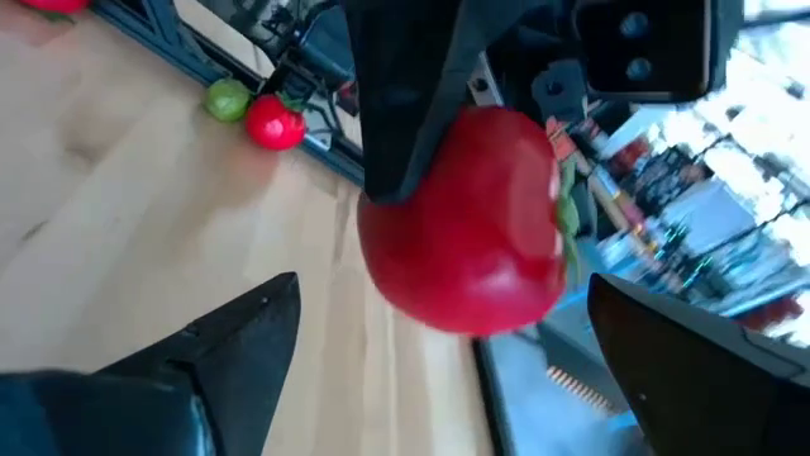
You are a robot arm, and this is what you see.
Input: With a depth crop keeping only points farther than some threshold, which of the red tomato @ <462, 246> or the lime @ <229, 94> could be kept while the other is removed?
Output: the lime
Input: With pixel x growing to the right, is the x of the lime @ <229, 94> minus the x of the red tomato @ <462, 246> positive or negative?
Output: negative
Input: Which piece, right or left, would the lime @ <229, 94> land in if the picture were sliced top to bottom at a point between the lime @ <229, 94> and the red tomato @ <462, 246>?
Output: left
